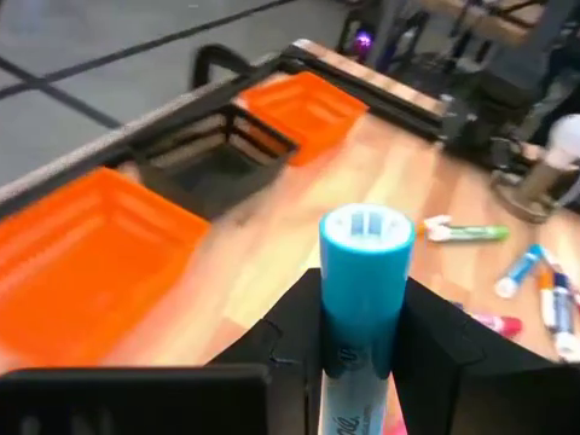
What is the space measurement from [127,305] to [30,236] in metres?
0.10

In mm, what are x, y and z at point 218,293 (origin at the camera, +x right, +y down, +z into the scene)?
(-63, 67, 353)

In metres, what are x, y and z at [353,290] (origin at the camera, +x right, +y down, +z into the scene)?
(0.012, 0.014, 0.075)

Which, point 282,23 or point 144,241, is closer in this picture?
point 144,241

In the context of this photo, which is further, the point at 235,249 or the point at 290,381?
the point at 235,249

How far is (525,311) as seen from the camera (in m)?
0.42

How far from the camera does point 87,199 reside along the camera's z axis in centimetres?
35.1

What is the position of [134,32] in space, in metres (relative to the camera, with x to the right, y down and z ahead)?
(-0.996, -1.196, 2.601)

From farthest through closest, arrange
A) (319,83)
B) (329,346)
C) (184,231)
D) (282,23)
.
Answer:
(282,23)
(319,83)
(184,231)
(329,346)

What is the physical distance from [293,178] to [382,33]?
164.3cm

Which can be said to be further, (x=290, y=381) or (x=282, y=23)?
(x=282, y=23)

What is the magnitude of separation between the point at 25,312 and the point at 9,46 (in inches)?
95.31

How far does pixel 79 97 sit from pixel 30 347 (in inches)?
78.44

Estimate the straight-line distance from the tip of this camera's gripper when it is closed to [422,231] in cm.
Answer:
39.2

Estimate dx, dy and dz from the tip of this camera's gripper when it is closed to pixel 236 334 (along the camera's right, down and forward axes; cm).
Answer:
(-6.3, 7.7, 22.0)

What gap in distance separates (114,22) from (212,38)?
62.3cm

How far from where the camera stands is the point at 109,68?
221.4 cm

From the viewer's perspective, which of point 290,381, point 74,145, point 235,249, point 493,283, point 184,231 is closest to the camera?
point 290,381

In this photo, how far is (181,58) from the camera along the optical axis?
2.50 m

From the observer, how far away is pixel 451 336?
0.214 ft

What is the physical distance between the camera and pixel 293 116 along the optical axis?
0.59m

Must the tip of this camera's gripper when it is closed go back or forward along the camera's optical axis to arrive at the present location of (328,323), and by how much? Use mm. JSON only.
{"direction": "back", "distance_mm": 26}

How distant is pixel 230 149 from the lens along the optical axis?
502mm

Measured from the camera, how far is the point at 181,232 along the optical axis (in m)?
0.34

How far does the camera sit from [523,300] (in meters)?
0.43

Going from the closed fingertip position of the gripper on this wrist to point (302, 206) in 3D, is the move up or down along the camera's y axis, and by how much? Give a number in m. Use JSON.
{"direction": "up", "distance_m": 0.034}
